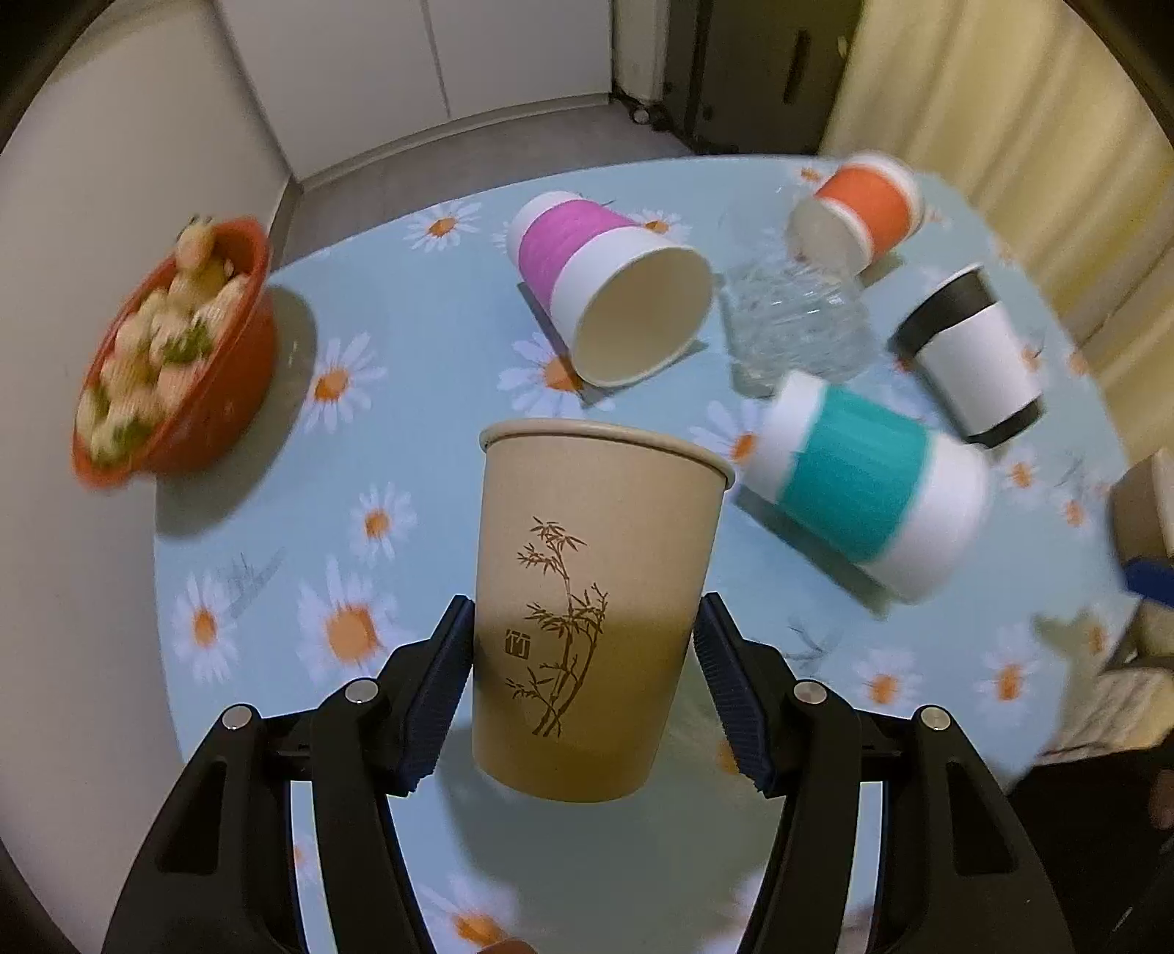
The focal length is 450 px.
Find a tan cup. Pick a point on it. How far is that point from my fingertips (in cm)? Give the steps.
Where the fingertips would meet: at (587, 609), depth ≈ 13.1 cm
Tan cup: at (595, 610), depth ≈ 9.3 cm
Ahead = object depth - fingertip depth = 9.3 - 13.1 = -3.8 cm
Right of the fingertips ≈ 0.2 cm
Down from the fingertips ≈ -1.0 cm
Straight-line distance = √(ahead² + right² + down²) = √((-3.8)² + 0.2² + (-1.0)²) = 3.9 cm
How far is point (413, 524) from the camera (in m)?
0.196
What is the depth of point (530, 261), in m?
0.195
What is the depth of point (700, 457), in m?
0.097
